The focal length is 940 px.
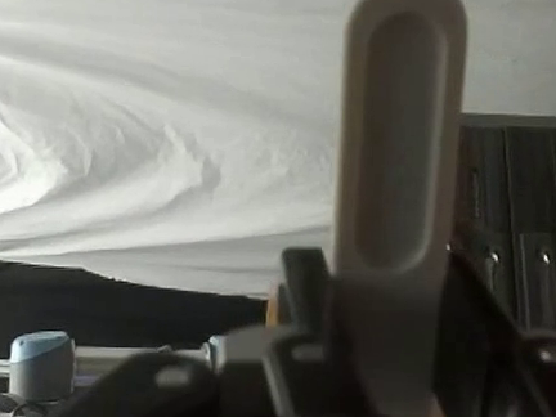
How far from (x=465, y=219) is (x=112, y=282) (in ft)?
5.712

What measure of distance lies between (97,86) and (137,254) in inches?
28.85

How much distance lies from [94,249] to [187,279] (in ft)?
0.966

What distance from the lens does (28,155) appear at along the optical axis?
2.478 meters

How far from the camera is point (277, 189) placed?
7.832 ft

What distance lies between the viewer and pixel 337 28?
1.918 m

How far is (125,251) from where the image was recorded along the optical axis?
109.76 inches

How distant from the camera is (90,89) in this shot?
2205 mm

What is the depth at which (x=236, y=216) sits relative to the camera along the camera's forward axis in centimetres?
252.3

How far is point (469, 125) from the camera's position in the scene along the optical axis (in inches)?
66.86

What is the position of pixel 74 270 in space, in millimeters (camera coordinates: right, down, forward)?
(-678, 207, 3089)

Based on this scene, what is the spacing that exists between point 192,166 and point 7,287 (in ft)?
3.491

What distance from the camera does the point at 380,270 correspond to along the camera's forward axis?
15.1 centimetres

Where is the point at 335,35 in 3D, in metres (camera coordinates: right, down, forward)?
(0.114, -0.352, 1.932)

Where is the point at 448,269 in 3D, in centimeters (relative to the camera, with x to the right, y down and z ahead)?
(2.9, 1.0, 16.4)

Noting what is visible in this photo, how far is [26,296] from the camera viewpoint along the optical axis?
121.32 inches
